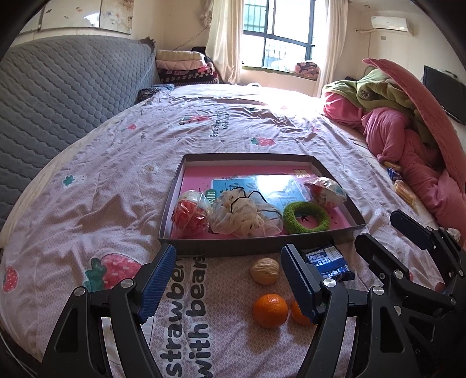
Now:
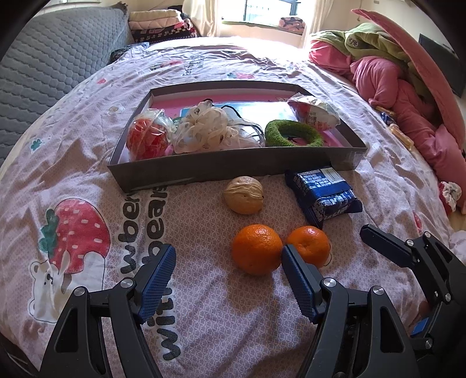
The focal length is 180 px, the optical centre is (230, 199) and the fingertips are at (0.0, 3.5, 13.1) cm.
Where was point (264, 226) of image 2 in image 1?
[276, 296]
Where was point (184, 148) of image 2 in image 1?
[221, 230]
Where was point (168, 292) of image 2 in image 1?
[206, 335]
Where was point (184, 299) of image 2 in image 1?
[217, 341]
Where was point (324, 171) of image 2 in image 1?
[327, 250]
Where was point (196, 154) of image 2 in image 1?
[231, 240]
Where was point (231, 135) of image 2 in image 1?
[259, 226]
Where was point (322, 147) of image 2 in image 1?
[327, 231]
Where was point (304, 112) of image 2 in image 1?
[316, 193]
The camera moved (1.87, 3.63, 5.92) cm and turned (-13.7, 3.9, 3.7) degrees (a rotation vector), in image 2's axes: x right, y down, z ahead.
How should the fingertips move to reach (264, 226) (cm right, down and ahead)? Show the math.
Same point in image 1: (276, 296)
Lens distortion: too large to triangulate
Depth by eye ≈ 13.3 cm
Right of the camera = (x − centre x) × depth / focal length = (264 − 230) × 13.3 / 180 = 2.5 cm
Down from the camera = (y − centre y) × depth / focal length = (226 − 199) × 13.3 / 180 = 2.0 cm
From the fingertips = (right, down, depth) − fingertips = (2.5, 2.0, 13.3) − (0.0, 3.5, 13.1) = (2.5, -1.5, 0.2) cm
Between the fingers? maybe
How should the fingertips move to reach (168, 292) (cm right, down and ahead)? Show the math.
Same point in image 1: (206, 335)
Lens distortion: too large to triangulate
Depth by eye ≈ 12.0 cm
Right of the camera ≈ -4.8 cm
Down from the camera ≈ 7.1 cm
From the fingertips = (right, down, depth) − fingertips = (-4.8, 7.1, 12.0) − (0.0, 3.5, 13.1) = (-4.8, 3.6, -1.1) cm
Between the fingers? no
